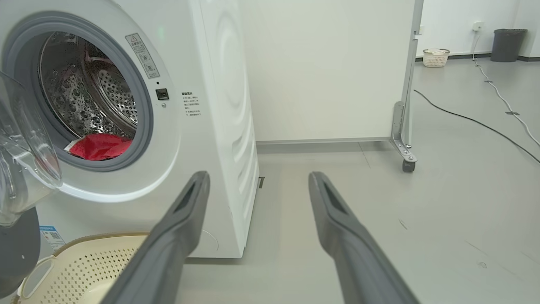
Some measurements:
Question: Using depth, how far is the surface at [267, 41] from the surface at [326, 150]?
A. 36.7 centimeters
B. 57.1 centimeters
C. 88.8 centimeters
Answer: B

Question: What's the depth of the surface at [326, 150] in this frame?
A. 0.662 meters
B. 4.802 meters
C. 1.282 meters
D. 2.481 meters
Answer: C

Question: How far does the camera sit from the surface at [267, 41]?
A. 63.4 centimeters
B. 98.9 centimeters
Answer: B

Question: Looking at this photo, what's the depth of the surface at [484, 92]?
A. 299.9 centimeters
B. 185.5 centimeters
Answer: B

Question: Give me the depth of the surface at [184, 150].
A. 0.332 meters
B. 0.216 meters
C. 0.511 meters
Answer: C

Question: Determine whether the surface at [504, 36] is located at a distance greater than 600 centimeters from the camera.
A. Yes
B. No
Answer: B

